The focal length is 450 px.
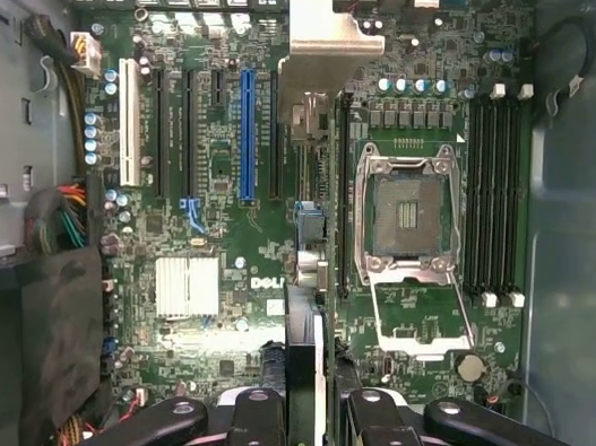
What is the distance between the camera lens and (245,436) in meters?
0.087

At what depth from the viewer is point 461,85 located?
32.4 cm

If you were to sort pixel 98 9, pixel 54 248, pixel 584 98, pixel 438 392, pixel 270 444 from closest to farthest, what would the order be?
pixel 270 444 → pixel 54 248 → pixel 584 98 → pixel 98 9 → pixel 438 392

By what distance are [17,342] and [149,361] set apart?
133 mm

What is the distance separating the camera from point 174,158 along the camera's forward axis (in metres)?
0.314

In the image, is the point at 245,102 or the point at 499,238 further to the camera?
the point at 499,238

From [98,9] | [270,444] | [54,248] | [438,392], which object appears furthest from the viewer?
[438,392]

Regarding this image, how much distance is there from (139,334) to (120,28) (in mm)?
219

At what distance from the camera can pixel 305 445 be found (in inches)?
4.85

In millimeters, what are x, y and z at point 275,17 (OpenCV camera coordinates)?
(-16, -146, 314)

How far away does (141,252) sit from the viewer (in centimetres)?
31.6

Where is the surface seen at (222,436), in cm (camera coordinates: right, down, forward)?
(-1.6, 4.6, 9.5)

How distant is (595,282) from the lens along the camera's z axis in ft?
0.872

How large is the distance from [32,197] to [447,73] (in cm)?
28.7

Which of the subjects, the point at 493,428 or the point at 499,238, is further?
the point at 499,238

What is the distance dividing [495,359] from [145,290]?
267 mm

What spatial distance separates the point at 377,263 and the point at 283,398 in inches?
8.48

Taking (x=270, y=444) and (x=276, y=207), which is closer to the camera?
(x=270, y=444)

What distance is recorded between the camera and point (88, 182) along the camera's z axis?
291 mm

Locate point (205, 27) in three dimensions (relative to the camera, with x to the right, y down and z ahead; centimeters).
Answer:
(-6.5, -13.8, 31.0)

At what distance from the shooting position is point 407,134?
1.061 ft

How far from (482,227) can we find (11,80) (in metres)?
0.315

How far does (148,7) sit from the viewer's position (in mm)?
306
